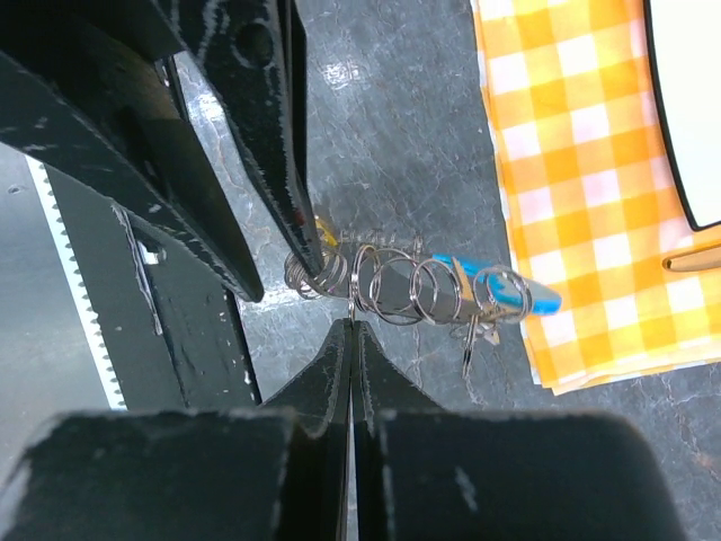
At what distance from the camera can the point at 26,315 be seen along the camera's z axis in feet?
1.215

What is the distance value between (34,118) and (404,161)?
284 mm

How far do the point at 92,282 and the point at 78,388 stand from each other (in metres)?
0.098

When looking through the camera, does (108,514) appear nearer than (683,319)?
Yes

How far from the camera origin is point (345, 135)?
1.109 ft

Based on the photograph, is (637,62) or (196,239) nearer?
(196,239)

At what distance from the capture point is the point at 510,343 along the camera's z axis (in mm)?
365

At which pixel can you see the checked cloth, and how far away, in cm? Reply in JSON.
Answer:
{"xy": [586, 170], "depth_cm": 33.2}

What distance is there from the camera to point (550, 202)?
0.337 meters

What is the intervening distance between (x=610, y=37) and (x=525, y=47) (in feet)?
0.199

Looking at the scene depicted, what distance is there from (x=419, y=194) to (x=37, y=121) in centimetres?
28.8

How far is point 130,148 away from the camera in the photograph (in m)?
0.095

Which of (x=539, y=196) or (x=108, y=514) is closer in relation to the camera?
(x=108, y=514)

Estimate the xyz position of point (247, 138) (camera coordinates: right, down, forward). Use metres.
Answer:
(-0.024, -0.029, 0.096)

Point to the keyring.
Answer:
[397, 287]

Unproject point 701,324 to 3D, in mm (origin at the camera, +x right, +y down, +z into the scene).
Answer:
(277, 42, 352)

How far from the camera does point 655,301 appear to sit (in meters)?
0.351

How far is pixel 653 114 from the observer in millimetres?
323

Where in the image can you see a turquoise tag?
(509, 287)

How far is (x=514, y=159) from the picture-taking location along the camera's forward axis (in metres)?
0.332
